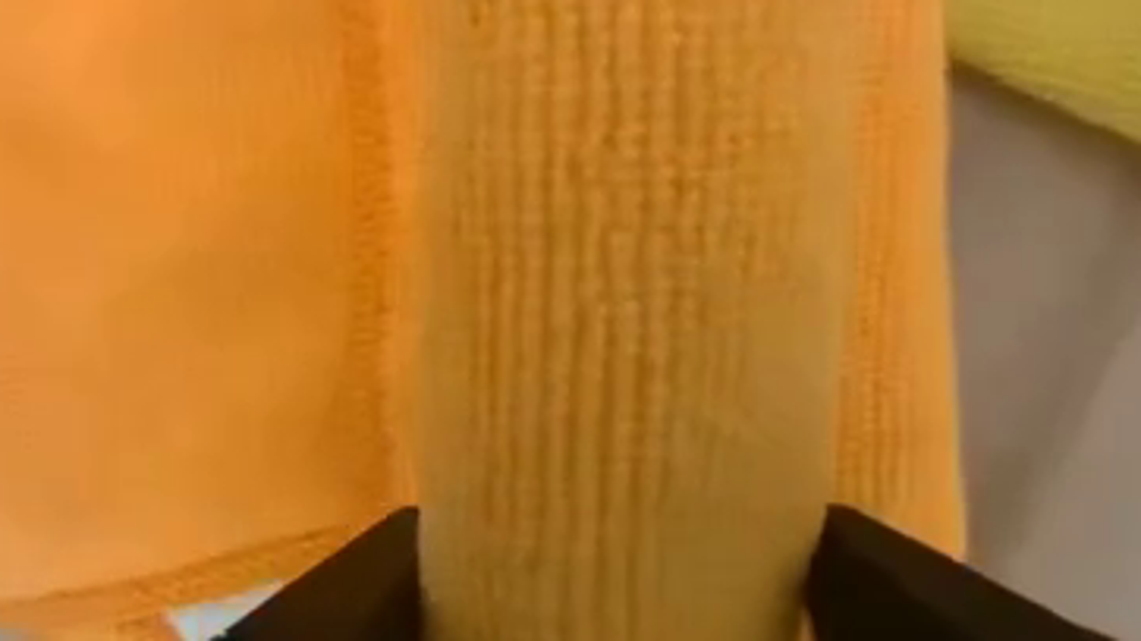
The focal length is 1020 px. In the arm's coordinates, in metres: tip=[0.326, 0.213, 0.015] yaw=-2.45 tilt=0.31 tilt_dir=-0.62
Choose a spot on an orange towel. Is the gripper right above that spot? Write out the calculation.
Orange towel: at (617, 366)
Spot straight below the gripper: (642, 543)
Offset right in the picture ≈ -0.002 m
Offset up in the picture ≈ 0.021 m
Picture right, in the arm's axes = (cos(yaw), sin(yaw)) = (cos(-2.45), sin(-2.45)) = (-0.770, -0.638)
Picture up, in the arm's axes = (-sin(yaw), cos(yaw)) = (0.638, -0.770)
Move = offset right · picture right + offset up · picture up = -0.002 · (-0.770, -0.638) + 0.021 · (0.638, -0.770) = (0.015, -0.015) m
Target = tip + move = (0.326, 0.213) + (0.015, -0.015) = (0.341, 0.198) m
Distance to move = √(0.015² + (-0.015)²) = 0.021 m
Lined up (within 0.02 m)? 0.021 ≥ 0.02, so no
